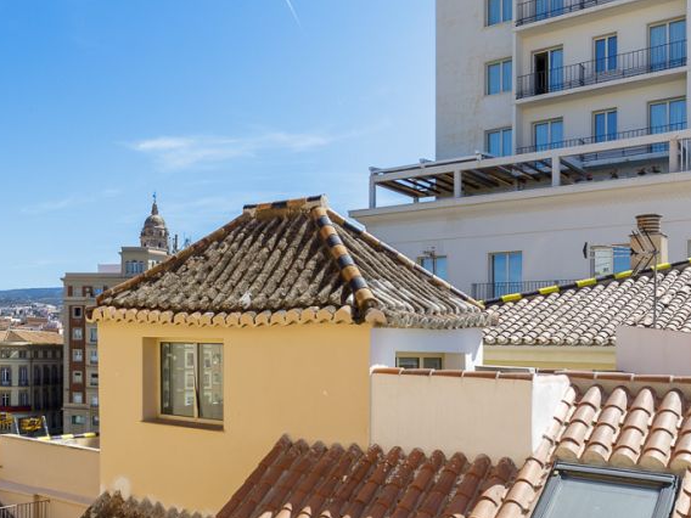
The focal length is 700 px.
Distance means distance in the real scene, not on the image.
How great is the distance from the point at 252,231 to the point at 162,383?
2331 millimetres

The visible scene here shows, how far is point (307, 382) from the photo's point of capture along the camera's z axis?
22.7ft

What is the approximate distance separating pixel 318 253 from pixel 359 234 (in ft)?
4.12

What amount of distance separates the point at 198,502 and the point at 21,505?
7.90 m

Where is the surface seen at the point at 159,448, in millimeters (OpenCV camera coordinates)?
(-2195, 2251, 7940)

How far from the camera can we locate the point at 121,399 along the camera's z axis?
8.31 m

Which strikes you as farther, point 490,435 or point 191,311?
point 191,311

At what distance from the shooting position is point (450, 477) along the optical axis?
5699 mm

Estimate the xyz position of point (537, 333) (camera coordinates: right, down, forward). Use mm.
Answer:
(3326, 1456, 14083)

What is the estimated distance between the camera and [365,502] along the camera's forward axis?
5637mm

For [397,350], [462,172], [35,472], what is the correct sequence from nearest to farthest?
[397,350] < [35,472] < [462,172]

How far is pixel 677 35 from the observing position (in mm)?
30368

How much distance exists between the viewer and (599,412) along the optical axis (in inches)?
243

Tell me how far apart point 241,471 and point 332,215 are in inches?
134

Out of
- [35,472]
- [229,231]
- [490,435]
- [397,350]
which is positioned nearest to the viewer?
[490,435]

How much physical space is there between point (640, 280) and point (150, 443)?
1205 cm

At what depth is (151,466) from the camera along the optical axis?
26.2 ft

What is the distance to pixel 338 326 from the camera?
681 cm

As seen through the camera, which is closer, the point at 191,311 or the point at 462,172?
the point at 191,311

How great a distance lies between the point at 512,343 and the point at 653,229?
298 inches

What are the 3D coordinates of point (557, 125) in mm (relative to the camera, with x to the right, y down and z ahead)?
(8026, -5153, 32045)

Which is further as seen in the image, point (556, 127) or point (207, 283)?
point (556, 127)

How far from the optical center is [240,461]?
727cm
